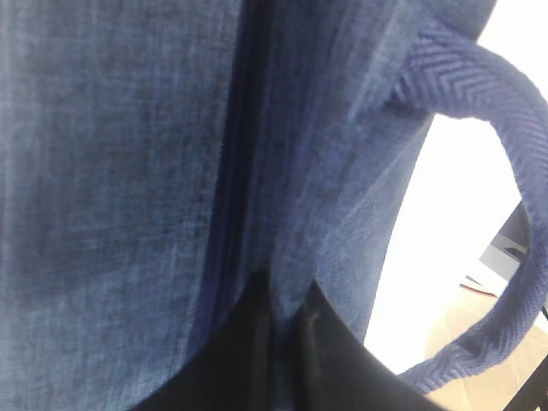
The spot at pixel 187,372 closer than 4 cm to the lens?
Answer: No
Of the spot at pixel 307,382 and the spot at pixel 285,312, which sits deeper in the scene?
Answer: The spot at pixel 285,312
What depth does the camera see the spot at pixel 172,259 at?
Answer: About 11.0 cm
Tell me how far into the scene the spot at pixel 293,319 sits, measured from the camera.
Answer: About 9.4 cm
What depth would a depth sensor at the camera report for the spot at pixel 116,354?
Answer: About 11.1 cm
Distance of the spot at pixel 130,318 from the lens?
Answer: About 11.0 cm
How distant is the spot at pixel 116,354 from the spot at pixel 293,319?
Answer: About 5.1 cm
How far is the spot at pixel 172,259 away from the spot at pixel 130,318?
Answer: About 1.9 cm
